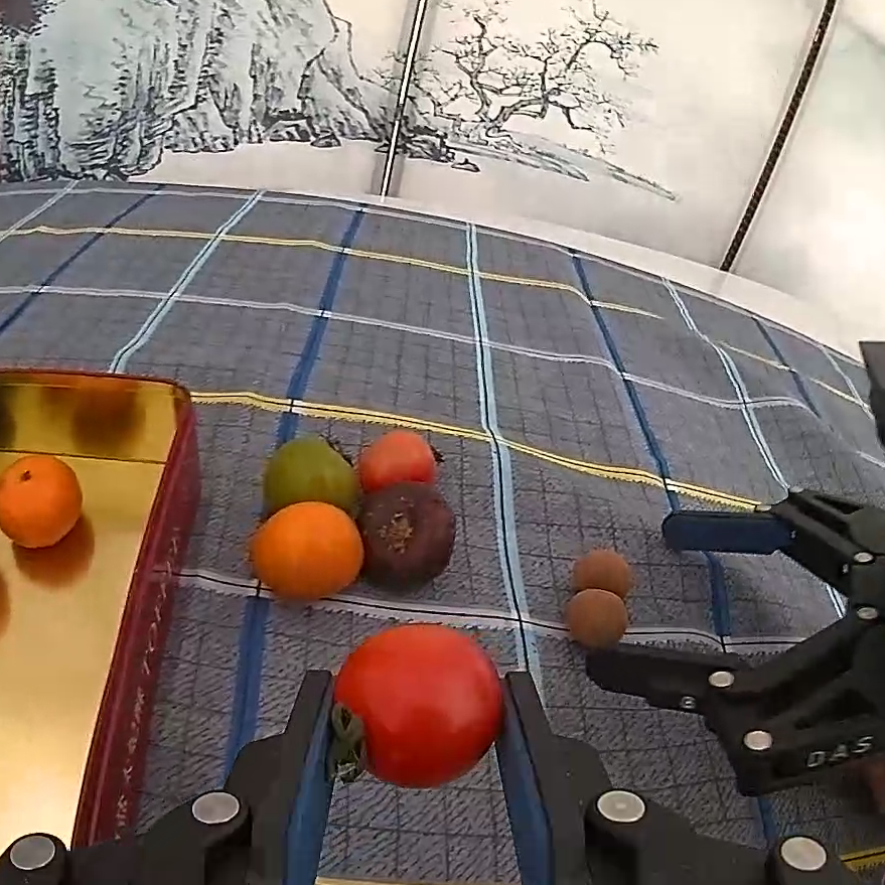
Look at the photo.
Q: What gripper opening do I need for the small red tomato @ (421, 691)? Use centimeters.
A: about 2.7 cm
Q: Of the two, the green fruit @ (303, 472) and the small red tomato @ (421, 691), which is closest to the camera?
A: the small red tomato
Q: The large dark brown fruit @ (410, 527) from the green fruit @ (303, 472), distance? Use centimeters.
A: about 4.7 cm
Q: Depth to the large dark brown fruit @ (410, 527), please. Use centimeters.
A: about 23.8 cm
